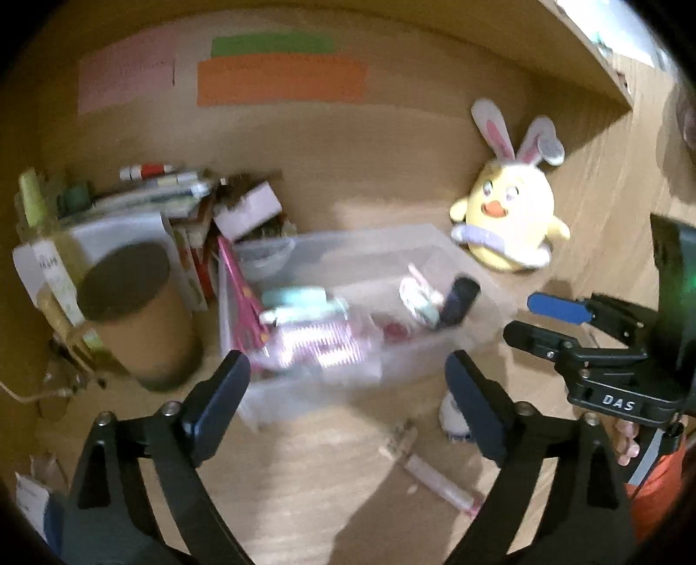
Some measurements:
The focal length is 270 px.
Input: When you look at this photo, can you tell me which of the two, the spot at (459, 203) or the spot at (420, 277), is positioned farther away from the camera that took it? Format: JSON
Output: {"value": "spot at (459, 203)"}
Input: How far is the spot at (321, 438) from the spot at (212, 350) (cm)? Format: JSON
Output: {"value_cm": 13.9}
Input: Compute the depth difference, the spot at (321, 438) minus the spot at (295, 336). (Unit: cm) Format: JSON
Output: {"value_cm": 3.5}
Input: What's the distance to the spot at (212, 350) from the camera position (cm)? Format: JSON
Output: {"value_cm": 24.2}
